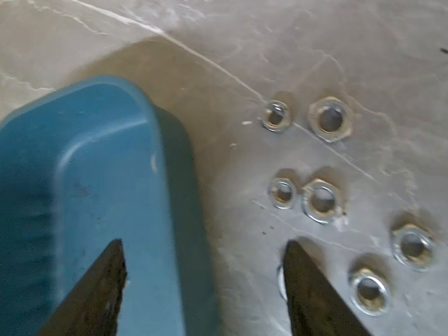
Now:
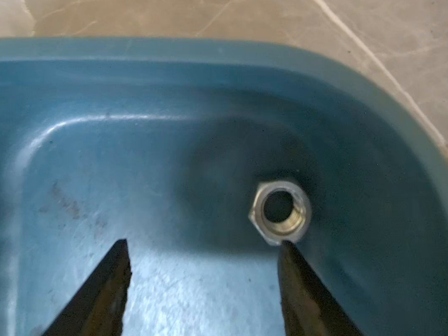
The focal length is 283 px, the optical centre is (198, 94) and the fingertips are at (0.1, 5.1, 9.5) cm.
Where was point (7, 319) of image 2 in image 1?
[60, 256]
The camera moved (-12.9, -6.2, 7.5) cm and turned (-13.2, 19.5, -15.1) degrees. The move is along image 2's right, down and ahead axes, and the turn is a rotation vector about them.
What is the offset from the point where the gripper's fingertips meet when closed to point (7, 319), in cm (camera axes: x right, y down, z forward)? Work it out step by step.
In image 1: (60, 256)
Lens distortion: small
Corrected for the turn = (60, 256) rotated by (13.2, -19.5, 15.1) degrees = (-106, 150)
Parallax in y = 150 - 319 = -169 px
Pixels from centre = 150 - 94 = 56 px
Depth = (focal length · move down - pixels from centre · move ahead) / parallax = (283 · (-6.2) - 56 · 7.5) / (-169) = (-1754.6 - 420) / (-169) = -2174.6 / (-169) = 12.9 cm
Right of the camera ≈ -8.8 cm
Down from the camera ≈ 9.6 cm
Offset = (right, down, depth) - fingertips = (-8.8, 9.6, 12.9) - (0.1, 5.1, 9.5) = (-8.9, 4.5, 3.4) cm
Would the fingertips close on that exact spot? no
